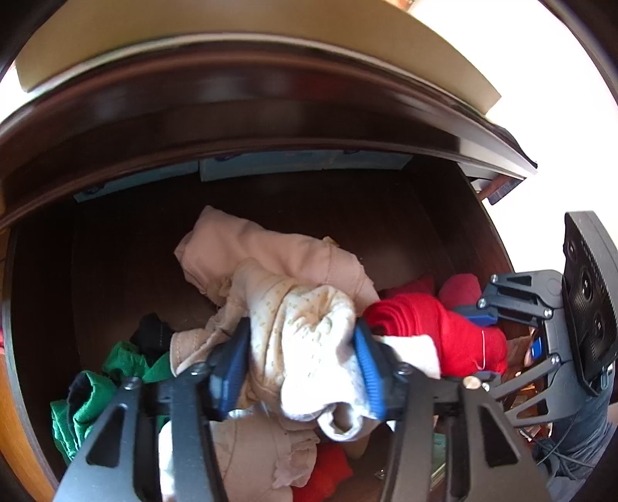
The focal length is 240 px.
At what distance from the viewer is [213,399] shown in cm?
6.2

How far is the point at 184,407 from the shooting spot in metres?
0.051

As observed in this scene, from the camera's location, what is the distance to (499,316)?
4.33 inches

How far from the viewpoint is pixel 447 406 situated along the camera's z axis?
0.191ft

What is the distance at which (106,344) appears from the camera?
0.340ft
